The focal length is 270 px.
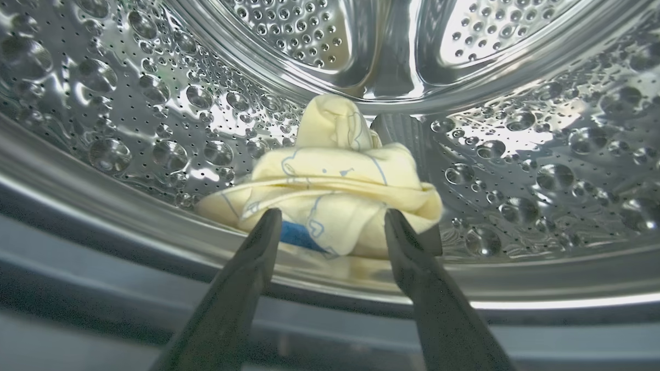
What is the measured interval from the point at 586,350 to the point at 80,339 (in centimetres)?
17.8

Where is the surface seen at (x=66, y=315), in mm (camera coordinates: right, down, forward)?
(-85, 42, 83)

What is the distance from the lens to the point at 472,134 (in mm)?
265

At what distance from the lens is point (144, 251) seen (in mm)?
104

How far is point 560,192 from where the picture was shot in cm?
19.7

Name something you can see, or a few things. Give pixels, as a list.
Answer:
- steel drum [119,122]

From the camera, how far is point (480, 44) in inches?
10.64

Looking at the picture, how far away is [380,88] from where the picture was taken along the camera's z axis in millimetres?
315

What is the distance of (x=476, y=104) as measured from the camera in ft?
0.924

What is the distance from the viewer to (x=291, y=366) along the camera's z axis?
0.106m

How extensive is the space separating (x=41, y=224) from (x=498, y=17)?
357mm

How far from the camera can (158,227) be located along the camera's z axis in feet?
0.370

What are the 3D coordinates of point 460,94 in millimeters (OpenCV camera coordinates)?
(144, -101, 292)

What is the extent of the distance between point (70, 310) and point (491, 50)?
364 mm

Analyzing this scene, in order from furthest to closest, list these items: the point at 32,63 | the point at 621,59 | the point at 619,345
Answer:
the point at 621,59
the point at 32,63
the point at 619,345

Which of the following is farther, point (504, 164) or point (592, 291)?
point (504, 164)

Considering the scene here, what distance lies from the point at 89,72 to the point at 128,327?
0.594 feet

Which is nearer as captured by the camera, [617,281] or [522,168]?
[617,281]
